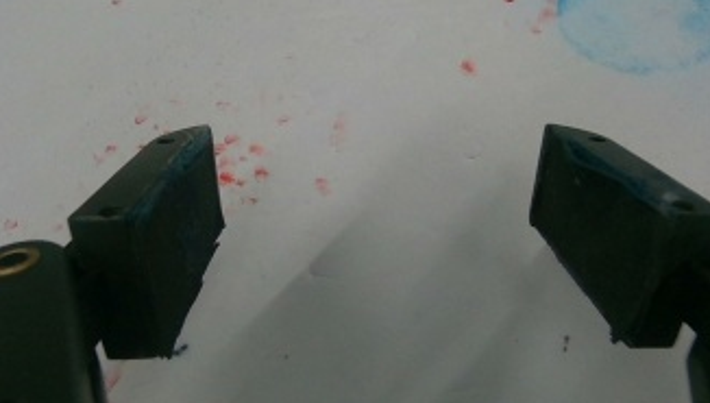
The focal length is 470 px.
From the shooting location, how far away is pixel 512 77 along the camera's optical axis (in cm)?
13.4

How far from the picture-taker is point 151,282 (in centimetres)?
7.7

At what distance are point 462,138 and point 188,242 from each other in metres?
0.076

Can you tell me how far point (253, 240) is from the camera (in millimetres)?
126

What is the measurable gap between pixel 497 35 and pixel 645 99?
4.4 centimetres

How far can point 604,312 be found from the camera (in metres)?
0.085

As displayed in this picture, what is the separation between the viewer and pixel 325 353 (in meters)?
0.111

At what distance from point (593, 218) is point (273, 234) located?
7.7cm

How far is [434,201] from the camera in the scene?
0.402 feet

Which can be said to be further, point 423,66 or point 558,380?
point 423,66

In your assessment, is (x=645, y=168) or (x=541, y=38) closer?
(x=645, y=168)

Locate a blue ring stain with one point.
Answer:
(645, 7)

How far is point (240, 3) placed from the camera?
165mm

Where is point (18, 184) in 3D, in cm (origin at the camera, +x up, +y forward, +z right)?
(0.6, 14.8, -10.7)

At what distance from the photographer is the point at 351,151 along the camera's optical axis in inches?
5.22

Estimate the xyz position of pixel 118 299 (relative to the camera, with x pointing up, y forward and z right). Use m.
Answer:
(-0.016, 0.077, -0.038)

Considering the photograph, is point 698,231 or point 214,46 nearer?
point 698,231

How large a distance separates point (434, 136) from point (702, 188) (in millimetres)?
65
